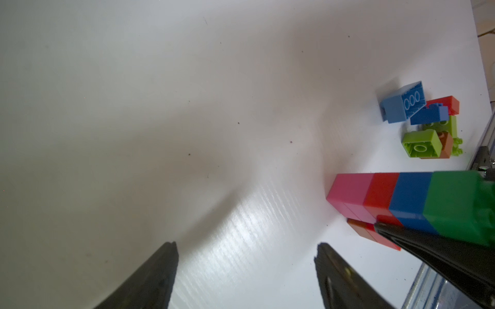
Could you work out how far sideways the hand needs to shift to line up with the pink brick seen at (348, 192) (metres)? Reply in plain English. I'd say 0.095 meters to the right.
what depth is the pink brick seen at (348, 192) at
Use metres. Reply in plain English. 0.162 meters from the camera.
